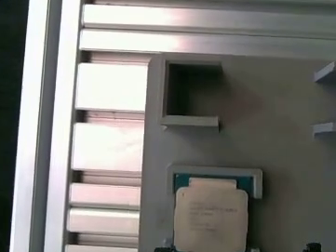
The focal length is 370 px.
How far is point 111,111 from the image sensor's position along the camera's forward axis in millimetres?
253

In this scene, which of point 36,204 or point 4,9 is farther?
point 4,9

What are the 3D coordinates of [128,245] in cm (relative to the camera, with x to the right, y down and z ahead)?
(-2.5, 7.8, 24.7)

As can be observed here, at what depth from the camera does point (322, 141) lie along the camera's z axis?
0.735 feet

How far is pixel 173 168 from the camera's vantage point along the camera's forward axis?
0.225 meters

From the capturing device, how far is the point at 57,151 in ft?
0.837

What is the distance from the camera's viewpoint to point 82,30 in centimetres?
25.6

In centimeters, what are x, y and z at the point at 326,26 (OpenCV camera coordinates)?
(10.5, -6.7, 23.3)

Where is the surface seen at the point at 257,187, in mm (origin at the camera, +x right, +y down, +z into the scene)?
(53, 37, 217)

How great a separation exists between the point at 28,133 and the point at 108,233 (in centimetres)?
8.5

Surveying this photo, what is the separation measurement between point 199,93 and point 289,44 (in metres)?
0.068

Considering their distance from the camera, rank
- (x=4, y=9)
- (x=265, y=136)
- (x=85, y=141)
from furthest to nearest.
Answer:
(x=4, y=9)
(x=85, y=141)
(x=265, y=136)

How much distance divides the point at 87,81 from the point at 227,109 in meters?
0.095

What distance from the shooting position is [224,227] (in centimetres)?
21.6

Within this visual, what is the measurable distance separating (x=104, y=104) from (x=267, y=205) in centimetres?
12.4

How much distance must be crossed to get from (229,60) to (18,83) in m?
1.071

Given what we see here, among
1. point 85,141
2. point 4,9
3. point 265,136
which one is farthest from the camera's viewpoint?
point 4,9

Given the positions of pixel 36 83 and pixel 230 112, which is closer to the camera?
pixel 230 112

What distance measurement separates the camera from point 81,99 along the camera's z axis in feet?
0.834

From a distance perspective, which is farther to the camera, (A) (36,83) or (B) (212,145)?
(A) (36,83)

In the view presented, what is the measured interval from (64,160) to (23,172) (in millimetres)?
28

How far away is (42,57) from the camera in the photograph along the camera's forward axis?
25.8cm

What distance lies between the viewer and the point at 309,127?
225 millimetres
